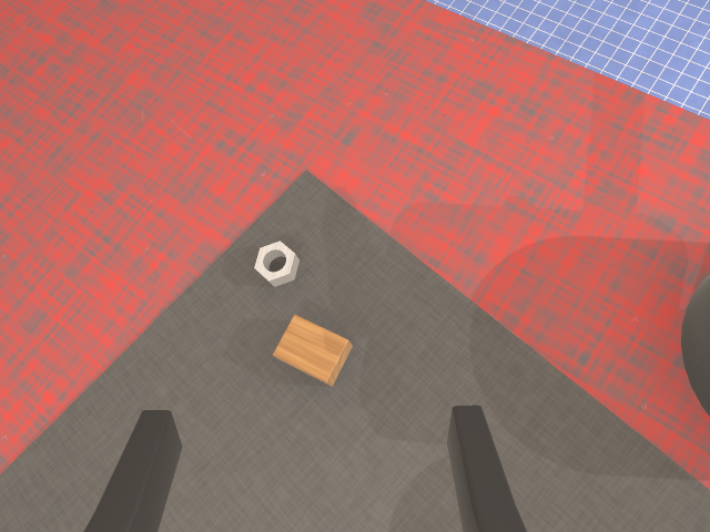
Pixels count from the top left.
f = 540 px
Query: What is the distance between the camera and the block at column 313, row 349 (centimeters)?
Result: 25.1
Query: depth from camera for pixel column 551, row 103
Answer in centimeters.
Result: 29.5
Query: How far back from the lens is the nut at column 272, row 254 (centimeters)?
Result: 28.0
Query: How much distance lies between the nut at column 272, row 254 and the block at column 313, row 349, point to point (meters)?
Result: 0.059
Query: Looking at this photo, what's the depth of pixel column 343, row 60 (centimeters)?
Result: 32.6
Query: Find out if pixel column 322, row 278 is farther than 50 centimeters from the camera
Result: No.
